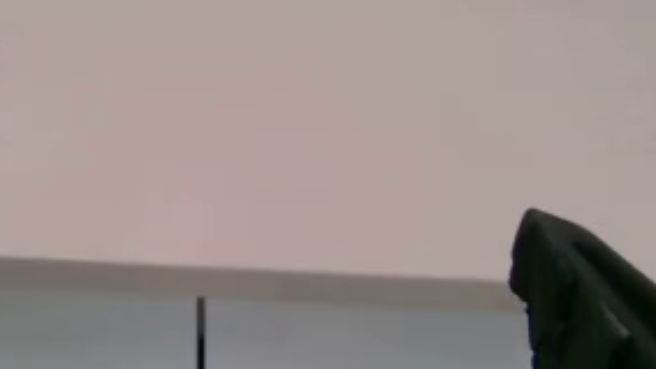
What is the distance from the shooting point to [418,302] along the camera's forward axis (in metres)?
0.317

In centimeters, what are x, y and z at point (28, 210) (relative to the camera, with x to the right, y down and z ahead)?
(-12.7, 1.0, 30.8)

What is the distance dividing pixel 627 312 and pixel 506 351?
0.246 m

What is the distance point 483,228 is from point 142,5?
271 mm

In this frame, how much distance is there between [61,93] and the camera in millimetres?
385

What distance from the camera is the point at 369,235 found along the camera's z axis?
322 millimetres

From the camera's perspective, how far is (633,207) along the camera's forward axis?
0.359 meters

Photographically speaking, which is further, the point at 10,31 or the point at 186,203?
the point at 10,31

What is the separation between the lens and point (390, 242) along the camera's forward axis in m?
0.320

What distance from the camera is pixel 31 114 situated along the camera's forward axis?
0.366 m

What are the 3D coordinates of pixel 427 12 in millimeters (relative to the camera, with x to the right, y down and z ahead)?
(59, -106, 505)

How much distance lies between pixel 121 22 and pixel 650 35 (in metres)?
0.317

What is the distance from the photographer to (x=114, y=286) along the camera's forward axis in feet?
0.983

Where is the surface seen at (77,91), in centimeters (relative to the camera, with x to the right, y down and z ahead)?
(-13.2, -5.0, 38.9)

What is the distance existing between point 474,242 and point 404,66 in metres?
0.145

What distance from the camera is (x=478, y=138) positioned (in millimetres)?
389

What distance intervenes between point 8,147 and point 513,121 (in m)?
0.248

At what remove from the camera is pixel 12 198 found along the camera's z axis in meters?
0.312

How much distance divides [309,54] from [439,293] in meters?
0.183

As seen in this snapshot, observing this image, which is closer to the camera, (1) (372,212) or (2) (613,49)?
(1) (372,212)
